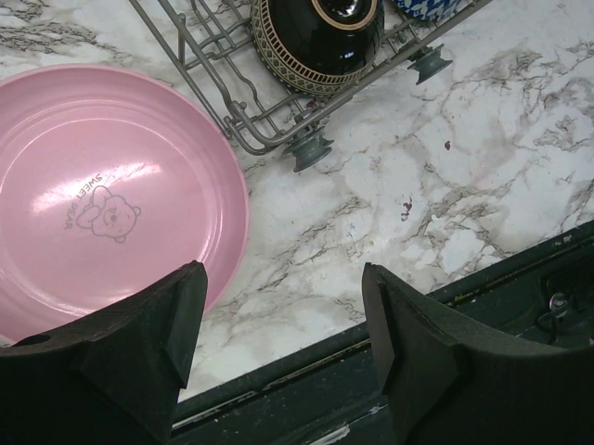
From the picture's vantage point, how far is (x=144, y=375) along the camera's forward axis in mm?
91

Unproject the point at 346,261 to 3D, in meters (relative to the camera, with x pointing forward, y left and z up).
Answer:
(0.344, -0.044, -0.033)

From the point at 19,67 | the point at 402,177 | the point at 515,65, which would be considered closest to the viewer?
the point at 19,67

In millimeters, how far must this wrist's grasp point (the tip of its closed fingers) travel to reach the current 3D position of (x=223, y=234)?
149

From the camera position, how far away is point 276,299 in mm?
324

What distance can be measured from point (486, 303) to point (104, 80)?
0.418 meters

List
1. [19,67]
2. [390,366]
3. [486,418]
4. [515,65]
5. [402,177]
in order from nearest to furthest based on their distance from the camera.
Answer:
[486,418] → [390,366] → [19,67] → [402,177] → [515,65]

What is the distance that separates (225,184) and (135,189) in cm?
6.6

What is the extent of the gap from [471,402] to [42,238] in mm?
287

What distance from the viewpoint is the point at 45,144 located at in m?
0.252

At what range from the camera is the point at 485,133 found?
39.1 centimetres

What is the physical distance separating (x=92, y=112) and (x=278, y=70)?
142 millimetres

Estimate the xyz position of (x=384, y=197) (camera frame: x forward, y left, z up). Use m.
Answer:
(0.354, -0.082, 0.029)

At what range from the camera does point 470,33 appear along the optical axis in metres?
0.381

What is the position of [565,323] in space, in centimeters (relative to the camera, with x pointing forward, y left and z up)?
(42.7, -31.5, -11.4)

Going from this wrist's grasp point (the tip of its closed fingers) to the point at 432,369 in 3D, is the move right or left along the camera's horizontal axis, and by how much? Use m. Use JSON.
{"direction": "right", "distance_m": 0.035}

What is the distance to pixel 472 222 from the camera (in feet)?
1.278

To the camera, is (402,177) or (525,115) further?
(525,115)

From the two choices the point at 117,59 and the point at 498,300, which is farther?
the point at 498,300

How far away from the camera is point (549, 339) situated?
0.427 meters

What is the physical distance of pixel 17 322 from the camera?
0.796 feet

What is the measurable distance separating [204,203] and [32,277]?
5.11 inches

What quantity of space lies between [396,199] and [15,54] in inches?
12.99

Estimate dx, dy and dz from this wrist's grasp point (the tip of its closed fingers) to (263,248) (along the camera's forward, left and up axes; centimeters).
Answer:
(16.9, 2.6, 0.0)

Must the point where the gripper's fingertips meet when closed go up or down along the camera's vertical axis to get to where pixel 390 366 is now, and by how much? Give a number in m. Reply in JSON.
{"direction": "down", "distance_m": 0.024}

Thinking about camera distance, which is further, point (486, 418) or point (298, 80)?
point (298, 80)

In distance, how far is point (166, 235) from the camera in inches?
10.99
